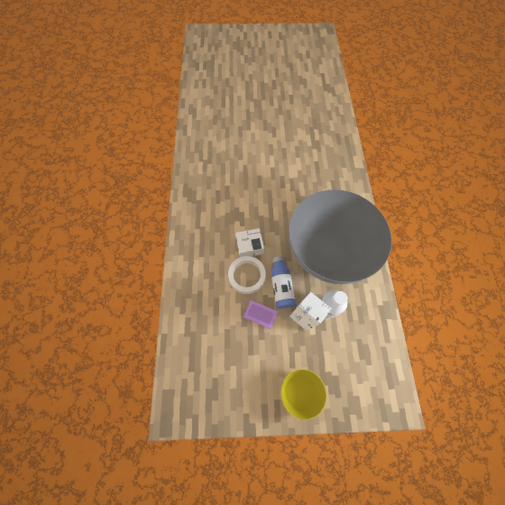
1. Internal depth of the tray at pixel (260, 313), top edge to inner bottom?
0.3 inches
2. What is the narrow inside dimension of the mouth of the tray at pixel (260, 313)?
1.2 inches
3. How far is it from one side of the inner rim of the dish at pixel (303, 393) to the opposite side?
3.9 inches
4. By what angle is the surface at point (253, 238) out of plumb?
90°
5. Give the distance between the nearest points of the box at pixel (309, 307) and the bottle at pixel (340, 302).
0.3 inches
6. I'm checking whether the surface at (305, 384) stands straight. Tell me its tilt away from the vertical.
90°
